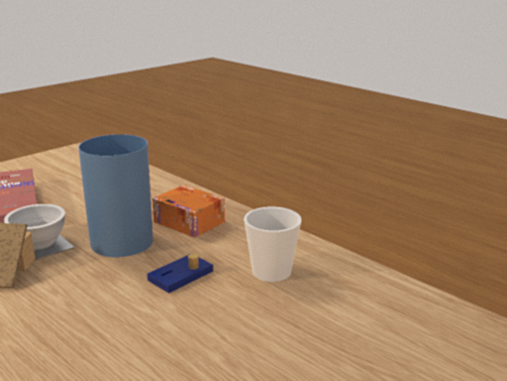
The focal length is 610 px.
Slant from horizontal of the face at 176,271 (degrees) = 1
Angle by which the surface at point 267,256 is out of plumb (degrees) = 8
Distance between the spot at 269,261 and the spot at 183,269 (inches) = 4.6
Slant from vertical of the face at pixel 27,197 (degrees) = 90
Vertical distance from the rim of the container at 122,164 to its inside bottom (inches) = 5.9
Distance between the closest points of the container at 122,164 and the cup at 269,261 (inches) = 6.0
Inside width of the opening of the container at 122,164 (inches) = 3.6
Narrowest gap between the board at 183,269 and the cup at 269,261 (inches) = 2.0
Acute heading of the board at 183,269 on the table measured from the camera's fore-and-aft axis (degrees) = 44
